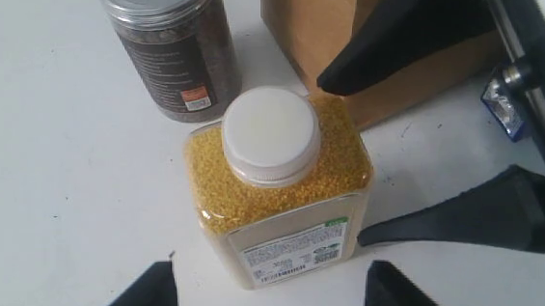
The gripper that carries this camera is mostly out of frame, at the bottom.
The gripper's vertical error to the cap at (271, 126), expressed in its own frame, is 2.2 centimeters up.
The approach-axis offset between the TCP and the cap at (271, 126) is 7.9 centimeters.
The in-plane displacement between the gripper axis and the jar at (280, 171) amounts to 0.4 centimeters right and 0.8 centimeters up.
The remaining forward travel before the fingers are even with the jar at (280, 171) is 6.7 centimeters.
